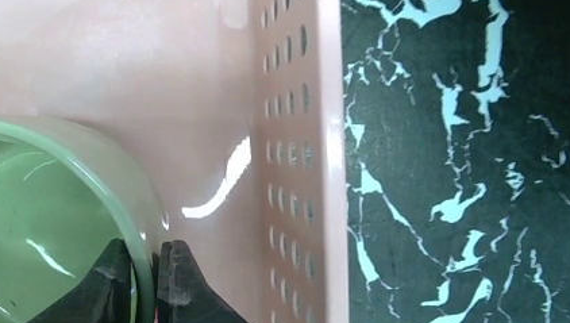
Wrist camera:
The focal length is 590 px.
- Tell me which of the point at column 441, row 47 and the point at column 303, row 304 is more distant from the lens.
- The point at column 441, row 47.
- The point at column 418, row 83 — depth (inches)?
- Around 9 in.
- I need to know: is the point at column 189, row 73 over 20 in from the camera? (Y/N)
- N.
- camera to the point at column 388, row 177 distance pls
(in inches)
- Around 9 in.
